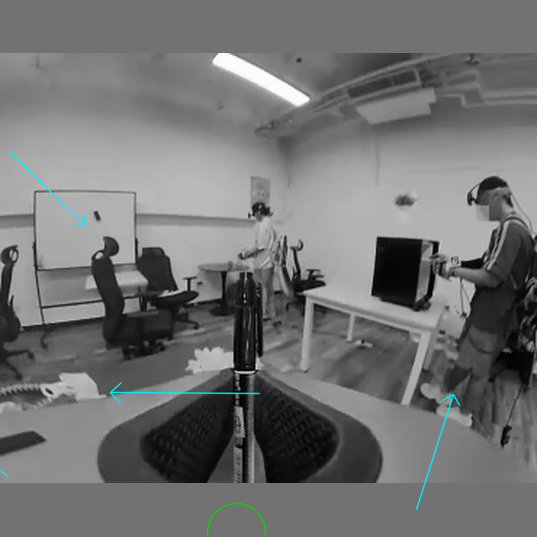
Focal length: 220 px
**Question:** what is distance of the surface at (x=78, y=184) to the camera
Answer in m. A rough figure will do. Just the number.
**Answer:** 2.1

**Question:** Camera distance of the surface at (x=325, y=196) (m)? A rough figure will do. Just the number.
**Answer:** 3.7

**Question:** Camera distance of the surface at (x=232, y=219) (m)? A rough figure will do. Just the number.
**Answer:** 3.7

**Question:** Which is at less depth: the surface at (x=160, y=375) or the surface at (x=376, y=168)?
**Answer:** surface at (x=160, y=375)

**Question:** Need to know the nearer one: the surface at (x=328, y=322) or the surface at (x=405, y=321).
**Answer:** surface at (x=405, y=321)

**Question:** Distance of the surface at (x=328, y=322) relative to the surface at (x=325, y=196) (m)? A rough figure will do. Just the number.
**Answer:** 2.1

